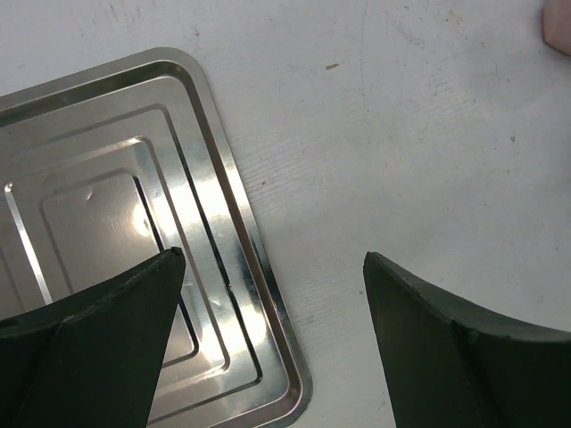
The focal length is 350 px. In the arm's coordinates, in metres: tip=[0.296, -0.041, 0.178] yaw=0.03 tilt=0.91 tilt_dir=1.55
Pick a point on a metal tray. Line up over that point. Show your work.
Metal tray: at (118, 168)
Where the gripper would land: (267, 240)
Error right in the image ≈ -0.131 m
Error up in the image ≈ 0.062 m
Image right, in the arm's axes = (cos(yaw), sin(yaw)) = (cos(0.03), sin(0.03)) = (1.000, 0.030)
Image up, in the arm's axes = (-sin(yaw), cos(yaw)) = (-0.030, 1.000)
Move = error right · image right + error up · image up = -0.131 · (1.000, 0.030) + 0.062 · (-0.030, 1.000) = (-0.133, 0.058) m
Target = tip + move = (0.296, -0.041) + (-0.133, 0.058) = (0.163, 0.017) m
Distance to move = √((-0.133)² + 0.058²) = 0.145 m
Lined up to begin with (within 0.02 m)? 0.145 ≥ 0.02, so no
